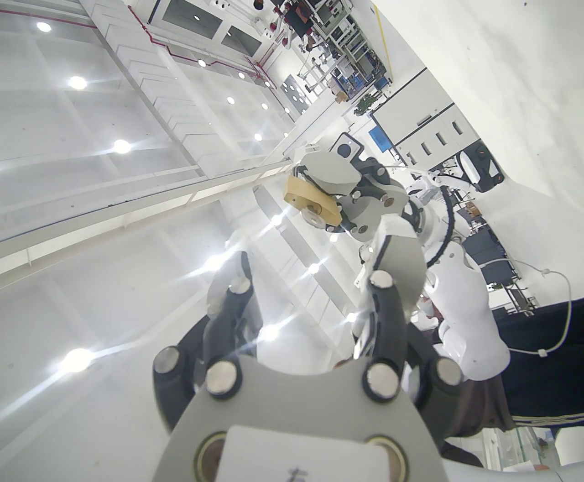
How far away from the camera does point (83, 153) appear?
2.84m

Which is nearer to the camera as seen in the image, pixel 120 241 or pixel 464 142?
pixel 464 142

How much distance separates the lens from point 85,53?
3833 mm

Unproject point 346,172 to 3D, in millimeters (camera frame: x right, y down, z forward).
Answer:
(51, -60, 225)

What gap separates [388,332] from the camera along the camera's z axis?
0.253ft

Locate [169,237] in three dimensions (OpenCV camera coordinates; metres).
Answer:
(-1.965, 0.103, 3.284)

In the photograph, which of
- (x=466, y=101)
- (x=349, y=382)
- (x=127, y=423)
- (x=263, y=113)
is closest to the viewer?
(x=349, y=382)

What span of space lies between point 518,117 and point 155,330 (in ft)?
11.10

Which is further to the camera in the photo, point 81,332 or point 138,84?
point 138,84

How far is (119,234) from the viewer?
2.68 meters

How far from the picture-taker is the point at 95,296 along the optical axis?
2.33 meters

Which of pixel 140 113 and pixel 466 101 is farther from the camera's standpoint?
pixel 140 113

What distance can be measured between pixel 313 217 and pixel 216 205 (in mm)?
4279

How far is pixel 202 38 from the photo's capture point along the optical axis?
5731mm

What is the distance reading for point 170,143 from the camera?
405.3 centimetres

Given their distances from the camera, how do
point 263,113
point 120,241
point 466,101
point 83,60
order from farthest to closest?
point 263,113 → point 83,60 → point 120,241 → point 466,101

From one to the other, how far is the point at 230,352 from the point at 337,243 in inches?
242.82

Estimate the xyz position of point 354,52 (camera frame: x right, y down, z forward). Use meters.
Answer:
(1.106, -3.475, 4.152)

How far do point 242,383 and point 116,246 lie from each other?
11.545 ft

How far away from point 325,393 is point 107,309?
3.30 m

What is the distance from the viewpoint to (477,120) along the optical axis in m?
0.43

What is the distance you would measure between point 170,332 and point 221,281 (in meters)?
3.32

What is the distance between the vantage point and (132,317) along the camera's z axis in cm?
249.9
